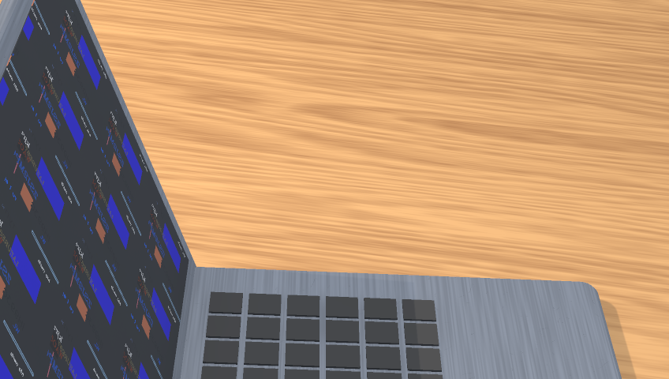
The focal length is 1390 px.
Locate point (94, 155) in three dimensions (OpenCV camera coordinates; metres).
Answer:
(-0.102, -0.014, 0.592)

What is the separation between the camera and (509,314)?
688mm

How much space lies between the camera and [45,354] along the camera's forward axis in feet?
1.59

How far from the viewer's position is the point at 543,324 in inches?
26.90

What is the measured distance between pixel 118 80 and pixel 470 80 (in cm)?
23.0

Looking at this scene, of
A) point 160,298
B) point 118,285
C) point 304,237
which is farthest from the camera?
point 304,237

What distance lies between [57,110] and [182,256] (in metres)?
0.15

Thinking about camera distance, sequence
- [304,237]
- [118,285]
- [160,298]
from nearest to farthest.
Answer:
1. [118,285]
2. [160,298]
3. [304,237]

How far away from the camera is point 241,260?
2.415 ft

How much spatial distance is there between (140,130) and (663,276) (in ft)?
1.05

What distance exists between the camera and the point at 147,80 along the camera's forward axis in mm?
898

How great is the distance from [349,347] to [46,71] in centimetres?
20.0

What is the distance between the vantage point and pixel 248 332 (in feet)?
2.18

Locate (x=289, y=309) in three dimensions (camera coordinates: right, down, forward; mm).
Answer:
(-22, 58, 681)

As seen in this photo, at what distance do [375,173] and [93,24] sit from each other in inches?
10.28

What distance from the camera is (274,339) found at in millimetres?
662

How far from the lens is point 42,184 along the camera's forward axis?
52.4 cm

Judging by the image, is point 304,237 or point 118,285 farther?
point 304,237

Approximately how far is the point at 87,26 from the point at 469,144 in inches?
11.68

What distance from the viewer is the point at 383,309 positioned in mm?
685

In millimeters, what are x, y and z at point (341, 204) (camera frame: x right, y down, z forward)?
(4, 9, 786)

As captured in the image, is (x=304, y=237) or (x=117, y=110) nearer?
(x=117, y=110)

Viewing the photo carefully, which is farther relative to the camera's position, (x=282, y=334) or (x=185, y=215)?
(x=185, y=215)
